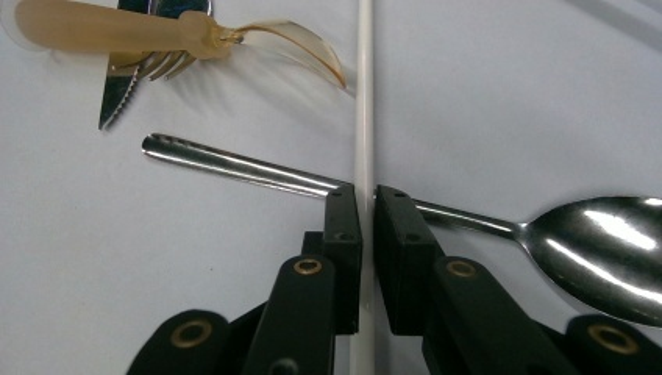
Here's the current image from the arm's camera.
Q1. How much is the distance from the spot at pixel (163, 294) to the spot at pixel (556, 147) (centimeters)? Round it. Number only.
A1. 14

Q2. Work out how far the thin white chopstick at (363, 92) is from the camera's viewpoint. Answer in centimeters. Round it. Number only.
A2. 12

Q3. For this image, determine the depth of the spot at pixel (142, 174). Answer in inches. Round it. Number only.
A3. 5

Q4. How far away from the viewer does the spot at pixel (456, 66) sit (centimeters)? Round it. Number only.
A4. 13

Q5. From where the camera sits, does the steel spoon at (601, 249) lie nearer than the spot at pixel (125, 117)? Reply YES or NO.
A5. YES

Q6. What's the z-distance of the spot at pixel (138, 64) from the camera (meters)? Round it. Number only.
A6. 0.13

